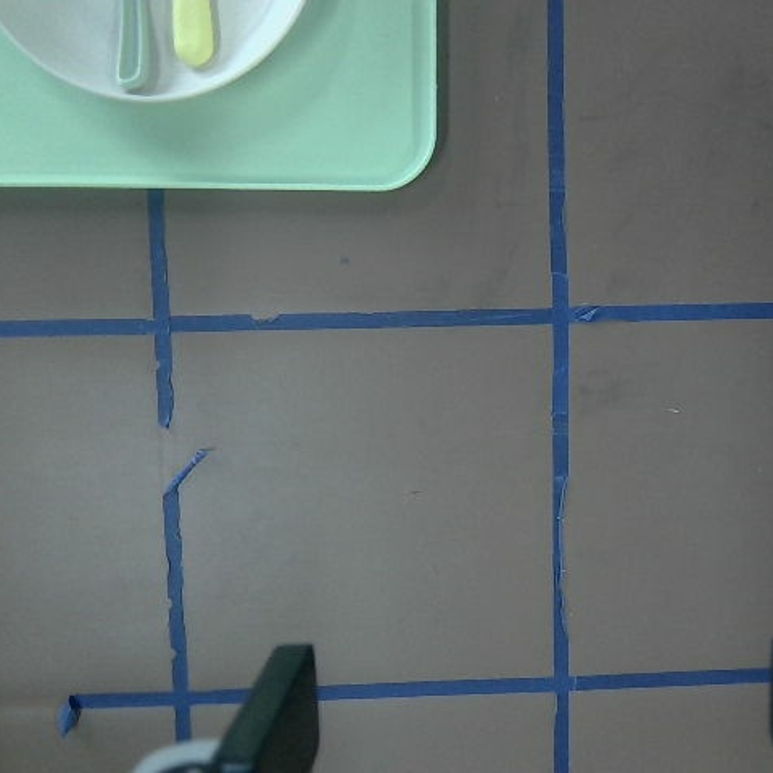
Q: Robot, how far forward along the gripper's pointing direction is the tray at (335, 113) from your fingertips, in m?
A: 0.311 m forward.
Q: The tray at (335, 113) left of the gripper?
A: yes
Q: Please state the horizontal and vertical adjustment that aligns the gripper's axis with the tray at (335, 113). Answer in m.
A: 0.104 m left, 0.193 m up.
